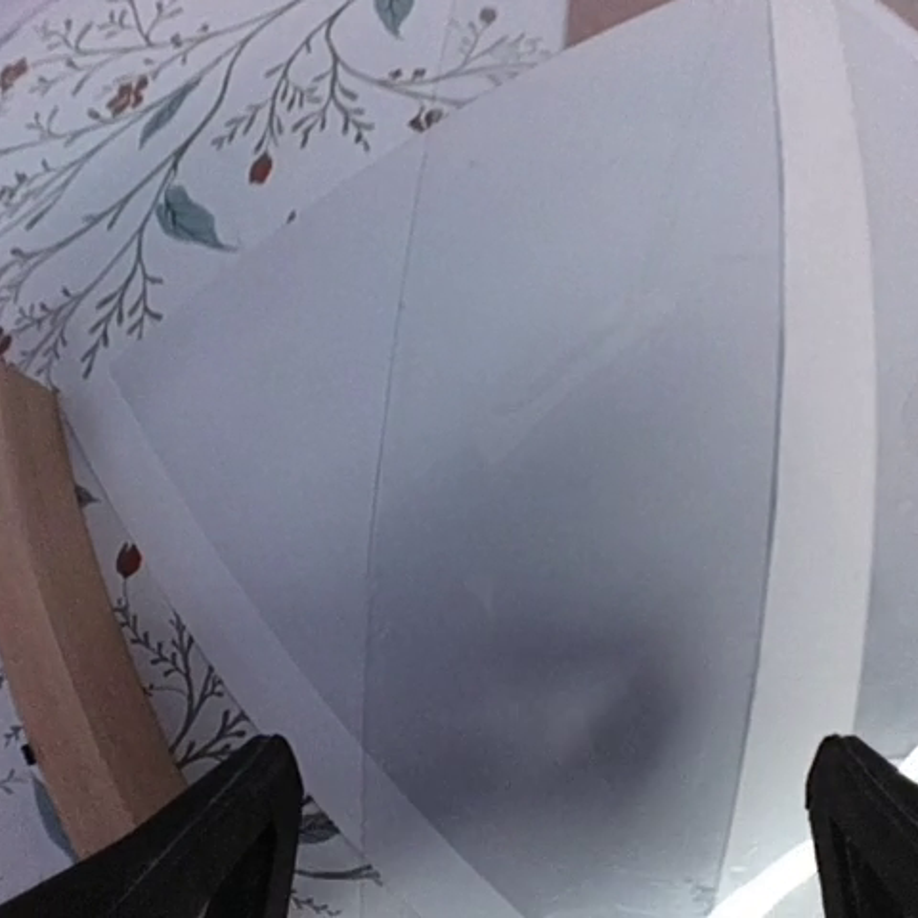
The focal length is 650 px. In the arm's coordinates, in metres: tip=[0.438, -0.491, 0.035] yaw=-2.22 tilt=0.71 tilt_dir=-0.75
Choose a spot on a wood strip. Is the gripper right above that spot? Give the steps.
Wood strip: at (85, 708)
Spot straight below the gripper: (542, 745)
Gap right in the image ≈ -0.089 m
Gap up in the image ≈ 0.004 m
Image right, in the arm's axes = (cos(yaw), sin(yaw)) = (cos(-2.22), sin(-2.22)) = (-0.605, -0.797)
Image up, in the arm's axes = (-sin(yaw), cos(yaw)) = (0.797, -0.605)
Move = gap right × image right + gap up × image up = -0.089 × (-0.605, -0.797) + 0.004 × (0.797, -0.605) = (0.057, 0.069) m
Goal = tip + move = (0.438, -0.491) + (0.057, 0.069) = (0.495, -0.422) m
Distance to move = √(0.057² + 0.069²) = 0.089 m
Lined up (within 0.02 m)? 0.089 ≥ 0.02, so no
